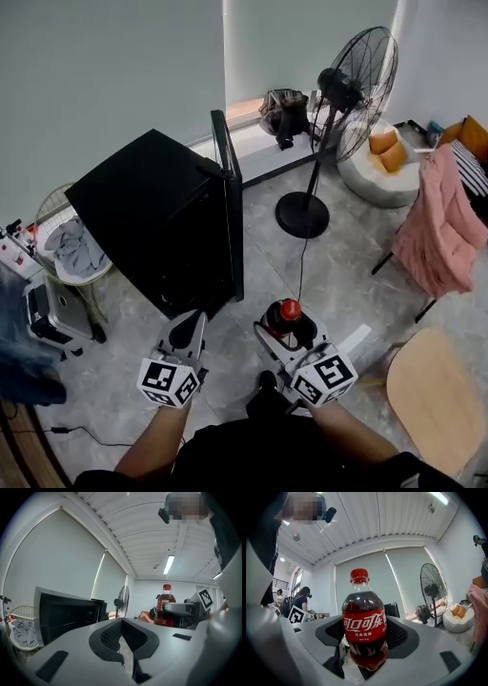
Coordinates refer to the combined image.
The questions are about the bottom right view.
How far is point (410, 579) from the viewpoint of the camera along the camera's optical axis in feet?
4.31

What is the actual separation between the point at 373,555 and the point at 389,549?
586 mm

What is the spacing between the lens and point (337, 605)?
153.9 cm

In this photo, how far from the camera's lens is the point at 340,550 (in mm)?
1618

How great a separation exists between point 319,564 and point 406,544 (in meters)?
3.23

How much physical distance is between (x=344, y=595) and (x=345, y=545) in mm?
1619

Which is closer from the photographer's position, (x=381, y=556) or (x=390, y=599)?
(x=390, y=599)

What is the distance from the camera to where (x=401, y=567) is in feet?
4.67

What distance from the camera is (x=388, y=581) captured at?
141.5 centimetres

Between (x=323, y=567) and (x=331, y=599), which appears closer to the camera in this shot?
(x=331, y=599)

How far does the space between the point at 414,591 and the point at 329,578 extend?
8.015ft

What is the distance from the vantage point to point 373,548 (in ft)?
5.12

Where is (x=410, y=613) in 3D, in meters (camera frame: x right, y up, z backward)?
(1.089, -0.647, -1.177)

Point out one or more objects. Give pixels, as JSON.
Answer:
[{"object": "bottle", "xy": [364, 624]}]

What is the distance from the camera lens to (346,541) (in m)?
1.44

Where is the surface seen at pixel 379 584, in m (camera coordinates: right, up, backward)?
(0.316, 0.093, -1.440)

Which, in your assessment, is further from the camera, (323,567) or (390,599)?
(323,567)

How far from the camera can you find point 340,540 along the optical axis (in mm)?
1331
